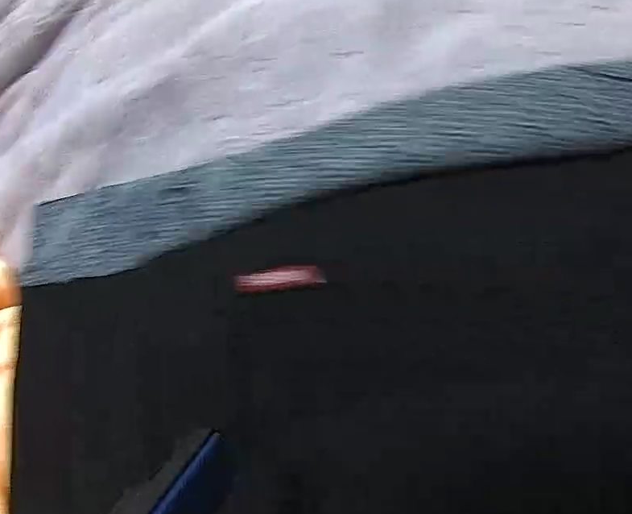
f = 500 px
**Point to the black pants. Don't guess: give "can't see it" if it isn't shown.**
513,383

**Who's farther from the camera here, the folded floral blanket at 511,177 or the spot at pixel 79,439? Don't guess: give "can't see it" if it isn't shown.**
can't see it

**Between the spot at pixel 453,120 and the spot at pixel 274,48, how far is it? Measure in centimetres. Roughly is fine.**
10 cm

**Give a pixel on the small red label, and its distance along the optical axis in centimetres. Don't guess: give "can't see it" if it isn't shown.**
279,279, 17 cm

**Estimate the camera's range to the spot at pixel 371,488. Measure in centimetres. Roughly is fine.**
14 cm

